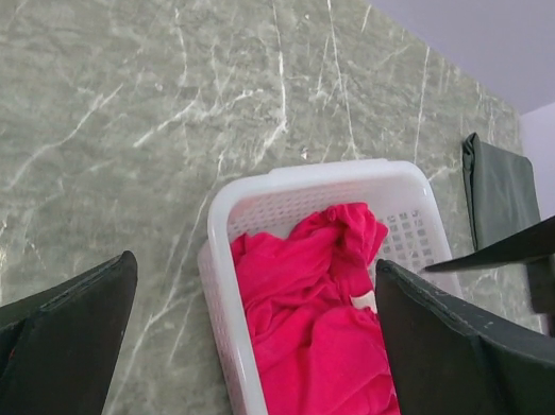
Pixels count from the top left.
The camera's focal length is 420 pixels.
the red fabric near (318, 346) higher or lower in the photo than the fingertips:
lower
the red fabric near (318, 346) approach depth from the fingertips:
0.06 m
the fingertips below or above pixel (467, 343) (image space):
above
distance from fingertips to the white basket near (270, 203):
0.18 m
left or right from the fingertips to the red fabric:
right
